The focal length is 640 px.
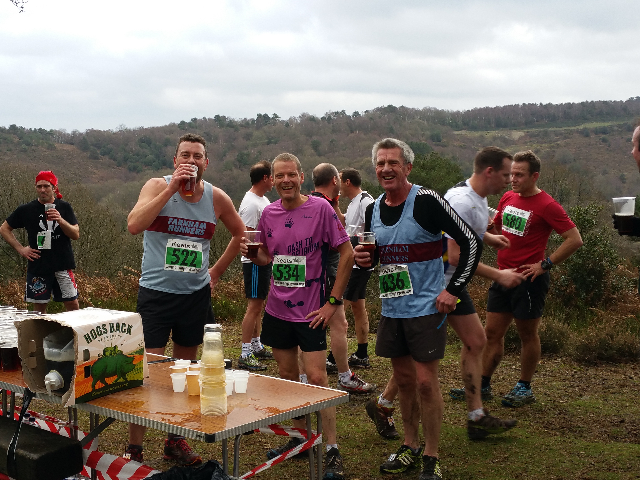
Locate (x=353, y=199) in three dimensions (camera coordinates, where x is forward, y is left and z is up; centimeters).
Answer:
(754, -40, 48)

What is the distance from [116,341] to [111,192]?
94.1ft

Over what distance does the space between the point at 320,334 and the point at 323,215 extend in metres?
0.79

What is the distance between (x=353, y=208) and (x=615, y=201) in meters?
3.77

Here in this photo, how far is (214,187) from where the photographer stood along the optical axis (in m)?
4.68

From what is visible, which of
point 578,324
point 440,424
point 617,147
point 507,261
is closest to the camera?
point 440,424

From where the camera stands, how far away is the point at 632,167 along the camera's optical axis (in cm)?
3860

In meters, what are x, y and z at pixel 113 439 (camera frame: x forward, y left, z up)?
(4.95, 1.63, -1.57)

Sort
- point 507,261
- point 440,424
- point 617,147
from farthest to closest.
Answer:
point 617,147
point 507,261
point 440,424

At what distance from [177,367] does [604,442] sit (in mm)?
3460

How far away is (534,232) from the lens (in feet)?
18.5

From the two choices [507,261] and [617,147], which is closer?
[507,261]

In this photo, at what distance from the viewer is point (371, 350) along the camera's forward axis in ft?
27.8

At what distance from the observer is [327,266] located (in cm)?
636

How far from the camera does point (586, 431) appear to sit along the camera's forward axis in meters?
5.17

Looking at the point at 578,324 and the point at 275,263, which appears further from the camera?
the point at 578,324

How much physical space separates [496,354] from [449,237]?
151cm

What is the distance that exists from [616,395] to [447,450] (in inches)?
99.7

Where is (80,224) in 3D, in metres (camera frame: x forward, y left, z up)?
(23.00, 8.81, 0.56)

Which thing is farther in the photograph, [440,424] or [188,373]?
[440,424]

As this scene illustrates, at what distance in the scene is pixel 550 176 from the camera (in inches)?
1059

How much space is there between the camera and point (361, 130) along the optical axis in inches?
1826

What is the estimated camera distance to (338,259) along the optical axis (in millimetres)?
7015
